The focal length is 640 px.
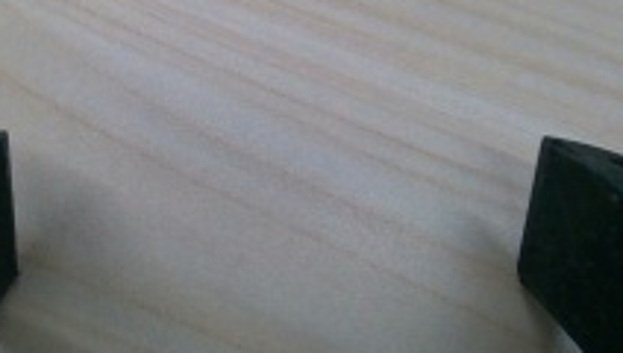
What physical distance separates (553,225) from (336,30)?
0.056 metres

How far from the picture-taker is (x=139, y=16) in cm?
11.8

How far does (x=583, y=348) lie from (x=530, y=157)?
4.2cm

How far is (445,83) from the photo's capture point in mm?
122

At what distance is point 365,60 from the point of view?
0.122 meters

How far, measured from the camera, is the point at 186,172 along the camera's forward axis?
107 mm

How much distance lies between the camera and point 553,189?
0.087 metres

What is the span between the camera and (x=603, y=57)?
0.426 ft

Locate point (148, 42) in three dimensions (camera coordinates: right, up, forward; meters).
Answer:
(-0.031, 0.025, 0.116)

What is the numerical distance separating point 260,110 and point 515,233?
0.047m

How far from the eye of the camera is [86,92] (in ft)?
0.361

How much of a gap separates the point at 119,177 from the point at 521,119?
7.2 centimetres

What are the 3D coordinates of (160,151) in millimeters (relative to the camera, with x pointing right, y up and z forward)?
(-26, 4, 108)

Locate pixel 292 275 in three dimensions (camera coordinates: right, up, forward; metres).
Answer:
(-0.003, -0.015, 0.103)

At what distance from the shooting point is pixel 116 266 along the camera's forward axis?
9.8 centimetres

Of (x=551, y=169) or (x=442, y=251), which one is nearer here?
(x=551, y=169)

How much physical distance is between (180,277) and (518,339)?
0.052 metres

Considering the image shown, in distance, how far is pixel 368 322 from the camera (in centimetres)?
10.2

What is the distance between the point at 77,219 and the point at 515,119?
0.079 metres

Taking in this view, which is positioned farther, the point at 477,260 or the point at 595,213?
the point at 477,260
